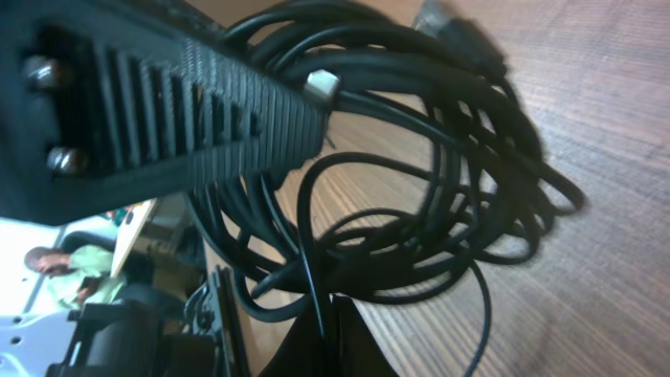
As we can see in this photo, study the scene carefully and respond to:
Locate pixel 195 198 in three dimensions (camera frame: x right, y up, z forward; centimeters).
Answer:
(-4.0, -0.3, 9.9)

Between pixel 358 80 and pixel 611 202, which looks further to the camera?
pixel 611 202

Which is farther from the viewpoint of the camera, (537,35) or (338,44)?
(537,35)

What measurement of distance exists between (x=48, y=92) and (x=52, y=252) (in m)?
3.00

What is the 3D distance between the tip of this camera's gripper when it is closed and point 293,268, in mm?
17

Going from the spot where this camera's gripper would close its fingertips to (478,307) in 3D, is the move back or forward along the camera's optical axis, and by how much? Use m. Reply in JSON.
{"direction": "forward", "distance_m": 0.111}

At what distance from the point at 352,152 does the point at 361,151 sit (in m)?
0.01

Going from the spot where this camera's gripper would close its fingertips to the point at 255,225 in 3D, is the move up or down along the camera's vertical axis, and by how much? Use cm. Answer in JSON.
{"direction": "up", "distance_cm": 2.3}

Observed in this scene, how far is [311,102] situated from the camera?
0.269ft

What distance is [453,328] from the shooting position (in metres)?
0.21

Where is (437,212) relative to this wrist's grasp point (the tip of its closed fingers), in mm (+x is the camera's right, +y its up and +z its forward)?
(33, 27, 12)

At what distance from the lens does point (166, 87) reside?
7.5 cm

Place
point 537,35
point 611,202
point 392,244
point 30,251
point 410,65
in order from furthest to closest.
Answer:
point 30,251 > point 537,35 > point 611,202 > point 392,244 > point 410,65

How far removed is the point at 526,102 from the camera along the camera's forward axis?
0.754ft

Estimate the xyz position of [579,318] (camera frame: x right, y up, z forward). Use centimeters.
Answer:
(12.3, -6.5, 16.6)

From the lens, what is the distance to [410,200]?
27.9 centimetres

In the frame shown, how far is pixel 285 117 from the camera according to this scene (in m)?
0.08

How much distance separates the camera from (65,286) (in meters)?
2.29

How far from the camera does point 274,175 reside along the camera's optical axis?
95mm

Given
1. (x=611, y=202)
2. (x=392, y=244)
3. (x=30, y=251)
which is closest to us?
(x=392, y=244)

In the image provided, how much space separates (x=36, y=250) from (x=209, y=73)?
303.8 centimetres

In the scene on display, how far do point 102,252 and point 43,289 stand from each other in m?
0.41

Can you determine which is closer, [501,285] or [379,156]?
[501,285]

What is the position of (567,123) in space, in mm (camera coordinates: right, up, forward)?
(143, 39, 204)

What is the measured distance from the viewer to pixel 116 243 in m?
2.31

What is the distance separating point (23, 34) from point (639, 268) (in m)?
0.23

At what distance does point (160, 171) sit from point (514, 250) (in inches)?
7.74
